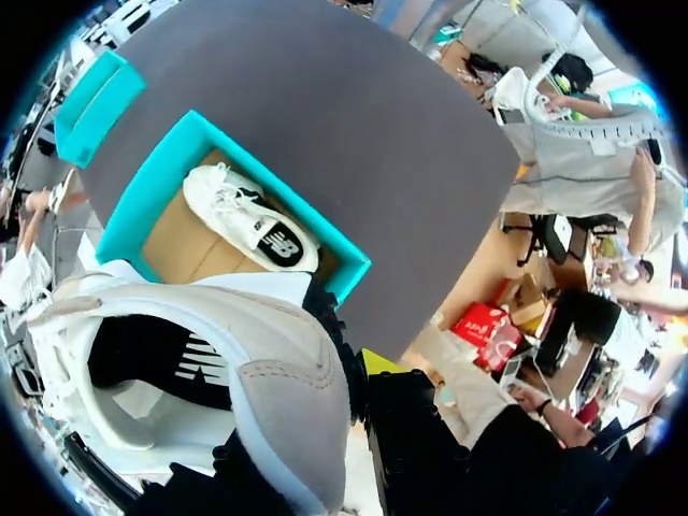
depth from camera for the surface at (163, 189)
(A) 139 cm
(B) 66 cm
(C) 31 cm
(C) 31 cm
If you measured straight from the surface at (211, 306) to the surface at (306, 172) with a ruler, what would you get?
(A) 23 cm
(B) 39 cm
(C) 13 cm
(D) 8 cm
(B) 39 cm
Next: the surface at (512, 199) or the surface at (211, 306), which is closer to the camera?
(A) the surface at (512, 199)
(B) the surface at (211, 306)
(B) the surface at (211, 306)
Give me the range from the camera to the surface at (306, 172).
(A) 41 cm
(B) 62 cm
(A) 41 cm
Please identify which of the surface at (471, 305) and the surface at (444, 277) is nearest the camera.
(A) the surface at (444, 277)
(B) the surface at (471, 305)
(A) the surface at (444, 277)
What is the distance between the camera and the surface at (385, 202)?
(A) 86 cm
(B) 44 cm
(B) 44 cm
